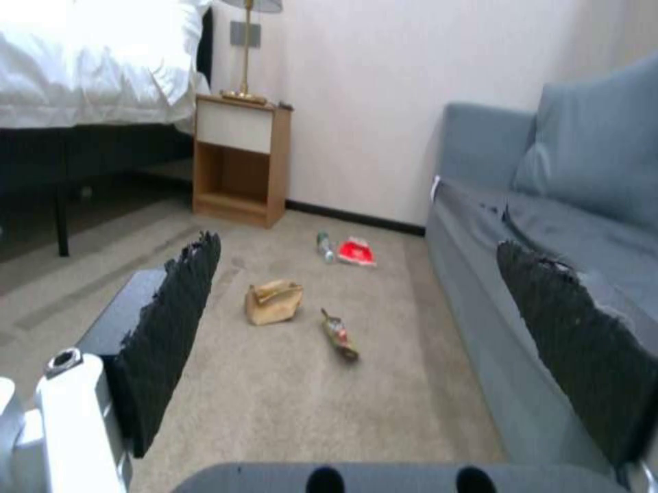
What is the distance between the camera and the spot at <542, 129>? It's 151.3 centimeters away.
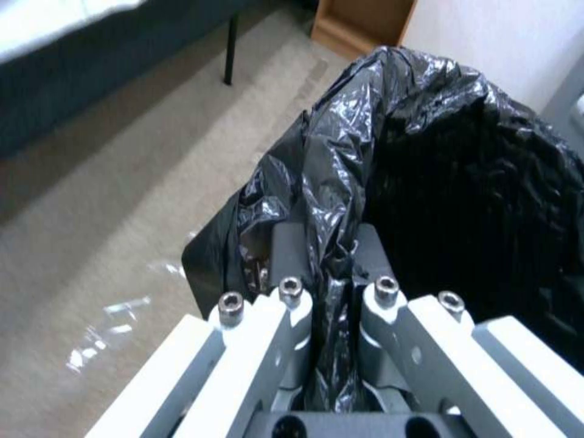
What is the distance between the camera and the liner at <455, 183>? It's 18.5 centimeters away.
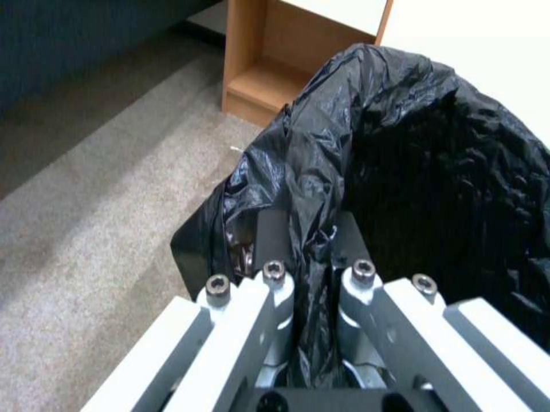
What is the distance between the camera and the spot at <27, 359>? It's 36.8 centimeters away.
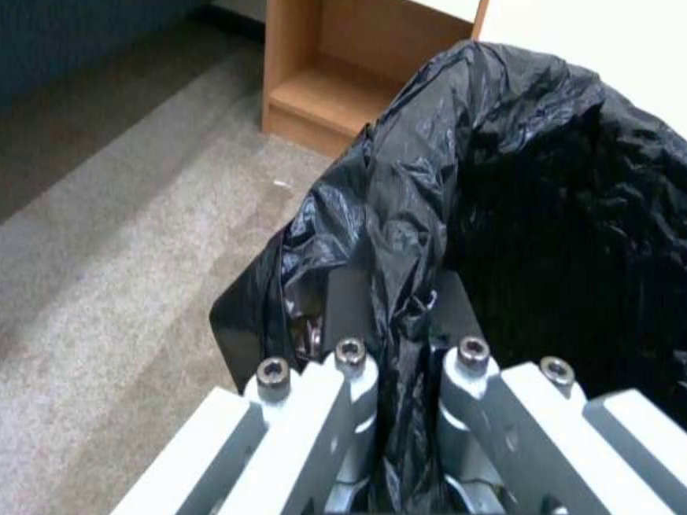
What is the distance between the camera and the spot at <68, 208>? It's 60.4 centimeters away.
